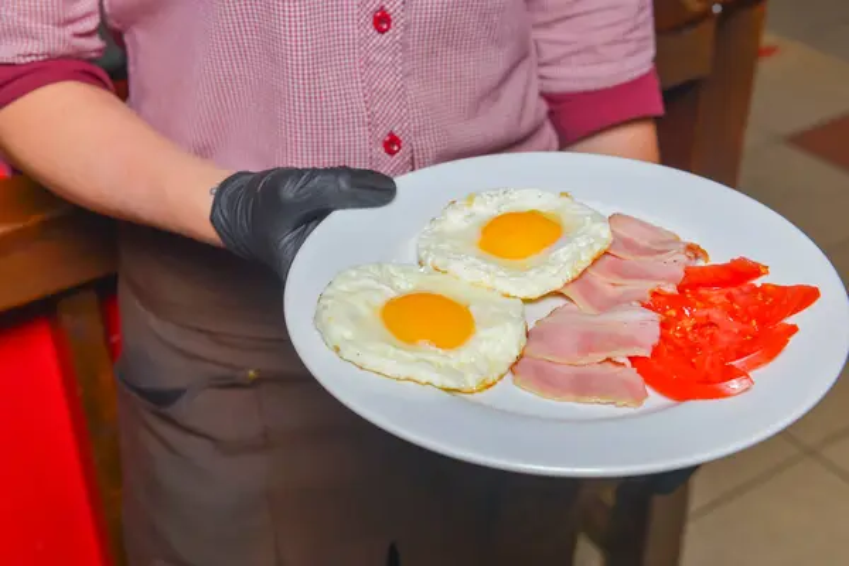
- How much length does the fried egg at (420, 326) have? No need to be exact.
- 110 mm.
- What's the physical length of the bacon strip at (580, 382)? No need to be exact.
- 68 mm.
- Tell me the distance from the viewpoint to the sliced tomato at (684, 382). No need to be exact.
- 720 mm.
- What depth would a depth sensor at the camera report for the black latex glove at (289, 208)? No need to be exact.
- 779 mm.
